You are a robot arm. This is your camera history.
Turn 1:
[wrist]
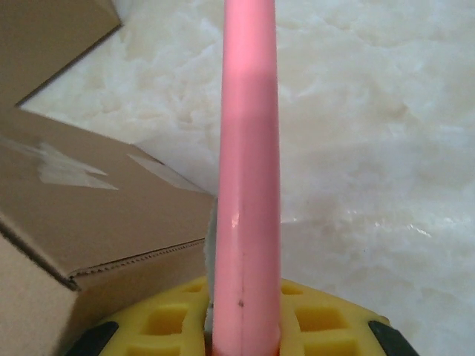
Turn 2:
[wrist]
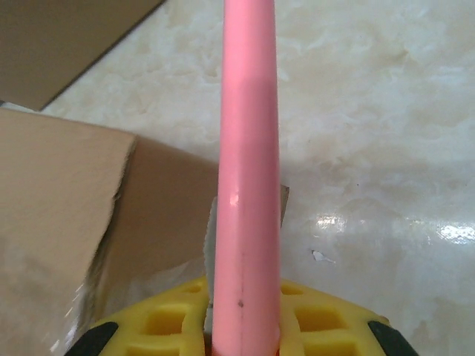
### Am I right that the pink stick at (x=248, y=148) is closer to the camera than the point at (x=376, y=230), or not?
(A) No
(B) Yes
(B) Yes

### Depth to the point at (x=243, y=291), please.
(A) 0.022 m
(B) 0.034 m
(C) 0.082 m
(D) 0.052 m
(D) 0.052 m

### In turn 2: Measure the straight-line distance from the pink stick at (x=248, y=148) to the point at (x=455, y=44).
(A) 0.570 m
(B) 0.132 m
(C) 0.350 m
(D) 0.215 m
(D) 0.215 m

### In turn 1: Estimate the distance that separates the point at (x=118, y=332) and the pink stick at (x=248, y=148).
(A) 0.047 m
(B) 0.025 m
(A) 0.047 m

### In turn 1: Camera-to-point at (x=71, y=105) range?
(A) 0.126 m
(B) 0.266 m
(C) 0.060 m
(B) 0.266 m

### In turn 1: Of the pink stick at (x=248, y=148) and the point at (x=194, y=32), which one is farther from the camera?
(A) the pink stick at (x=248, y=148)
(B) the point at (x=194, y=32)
(B) the point at (x=194, y=32)

